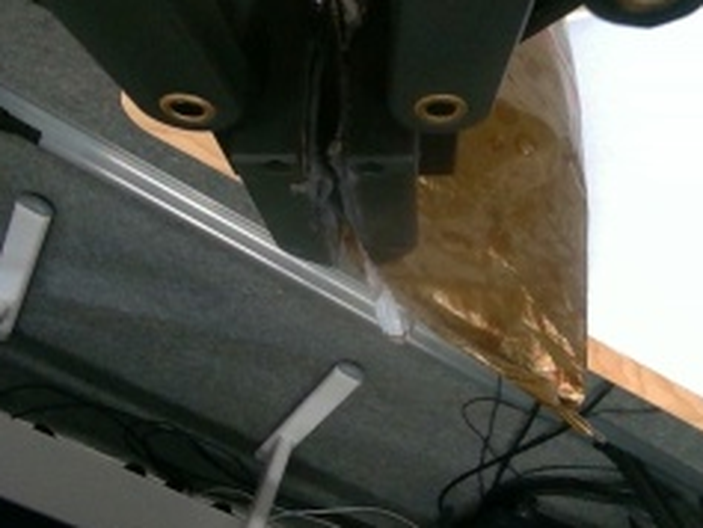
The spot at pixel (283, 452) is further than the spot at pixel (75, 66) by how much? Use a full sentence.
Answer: Seen from the camera, the spot at pixel (283, 452) lies further off than the spot at pixel (75, 66) by about 0.51 m.
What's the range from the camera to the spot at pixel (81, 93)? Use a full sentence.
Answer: From the lens, the spot at pixel (81, 93) is about 1.22 m away.
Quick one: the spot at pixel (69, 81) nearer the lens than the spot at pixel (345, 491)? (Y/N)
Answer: Y
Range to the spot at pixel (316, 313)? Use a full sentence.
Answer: From the viewpoint of this photo, the spot at pixel (316, 313) is 1.44 m away.
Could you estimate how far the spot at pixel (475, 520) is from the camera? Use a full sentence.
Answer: The distance between the lens and the spot at pixel (475, 520) is 1.71 m.
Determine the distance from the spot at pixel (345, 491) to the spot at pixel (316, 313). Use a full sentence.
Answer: The actual distance between the spot at pixel (345, 491) and the spot at pixel (316, 313) is close to 0.71 m.
